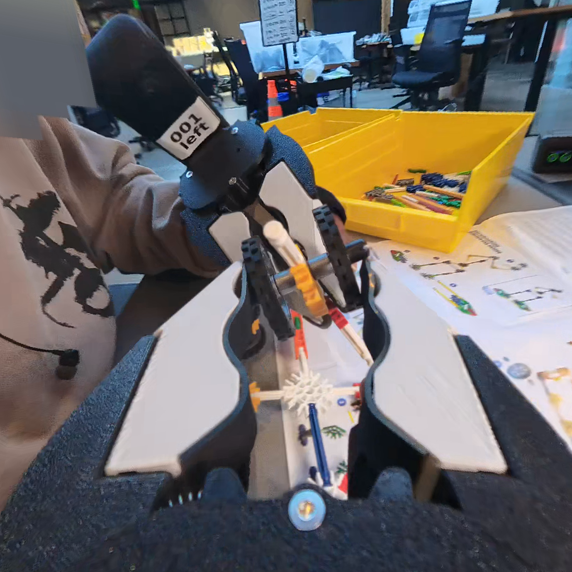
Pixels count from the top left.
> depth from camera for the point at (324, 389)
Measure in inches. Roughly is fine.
10 in
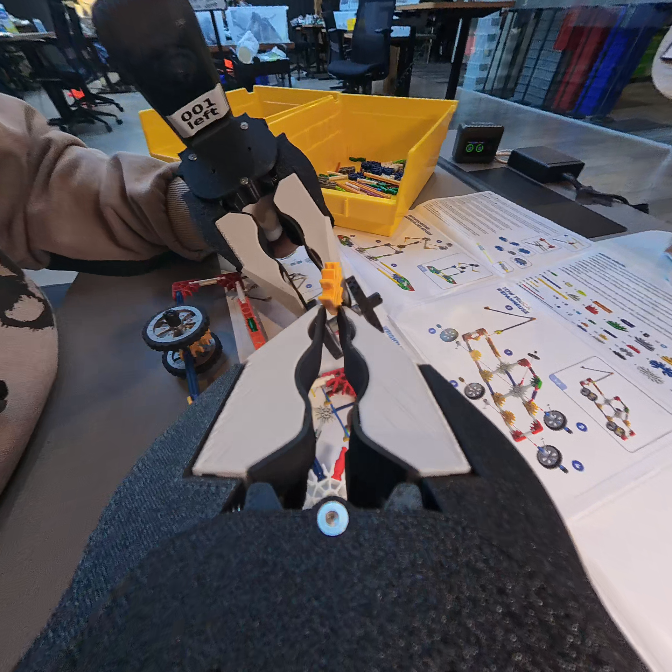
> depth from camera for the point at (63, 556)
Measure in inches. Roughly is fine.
6 in
